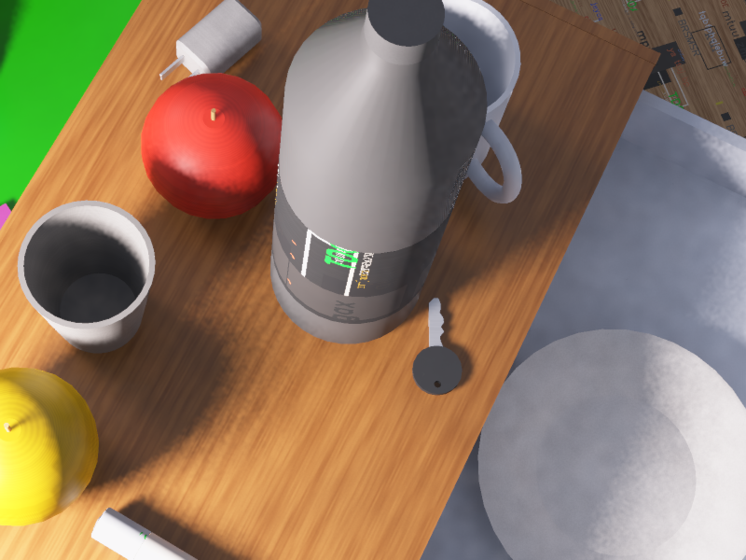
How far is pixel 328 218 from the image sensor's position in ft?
2.318

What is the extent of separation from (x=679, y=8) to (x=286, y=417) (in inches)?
71.05

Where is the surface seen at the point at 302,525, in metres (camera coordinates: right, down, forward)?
(-0.038, 0.133, 0.846)

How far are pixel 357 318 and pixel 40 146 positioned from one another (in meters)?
0.596

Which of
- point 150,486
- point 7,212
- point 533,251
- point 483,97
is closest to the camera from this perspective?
point 483,97

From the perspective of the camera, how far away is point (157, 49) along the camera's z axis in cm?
92.7

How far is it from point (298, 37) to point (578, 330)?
251 millimetres

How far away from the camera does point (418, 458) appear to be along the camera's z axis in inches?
33.98

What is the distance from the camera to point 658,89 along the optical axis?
2460mm

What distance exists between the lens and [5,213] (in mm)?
1306

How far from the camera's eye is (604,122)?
0.938 metres

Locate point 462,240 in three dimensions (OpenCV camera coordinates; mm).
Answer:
(52, -23, 906)

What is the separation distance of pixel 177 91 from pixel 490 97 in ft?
0.607

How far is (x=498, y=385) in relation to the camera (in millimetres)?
880

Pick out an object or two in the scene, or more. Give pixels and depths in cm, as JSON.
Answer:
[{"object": "battery", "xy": [133, 539], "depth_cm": 81.7}, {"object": "cup", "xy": [89, 273], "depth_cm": 87.5}]

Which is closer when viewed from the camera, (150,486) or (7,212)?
(150,486)

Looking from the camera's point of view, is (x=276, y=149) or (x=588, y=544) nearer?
(x=276, y=149)

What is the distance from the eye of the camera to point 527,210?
91.6cm
